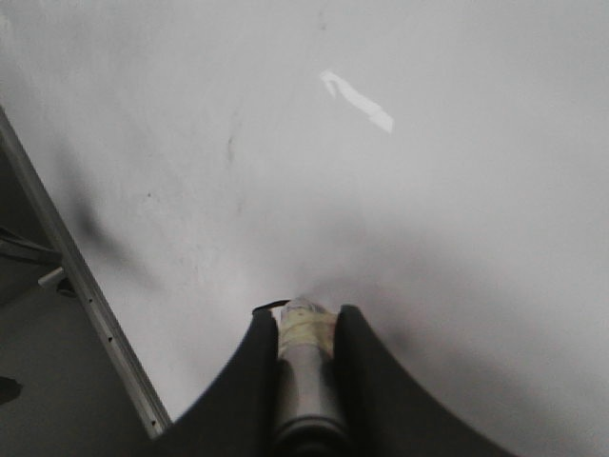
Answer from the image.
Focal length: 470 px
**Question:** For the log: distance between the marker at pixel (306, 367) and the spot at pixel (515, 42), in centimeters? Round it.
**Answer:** about 12 centimeters

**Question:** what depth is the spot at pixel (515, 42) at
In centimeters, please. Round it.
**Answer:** about 14 centimeters

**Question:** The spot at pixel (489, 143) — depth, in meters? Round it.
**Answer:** about 0.15 meters

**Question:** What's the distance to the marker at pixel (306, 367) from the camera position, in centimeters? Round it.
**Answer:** about 9 centimeters

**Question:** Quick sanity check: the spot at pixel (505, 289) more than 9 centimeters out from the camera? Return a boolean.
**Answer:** true

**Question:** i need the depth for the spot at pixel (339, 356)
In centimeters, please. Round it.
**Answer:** about 10 centimeters

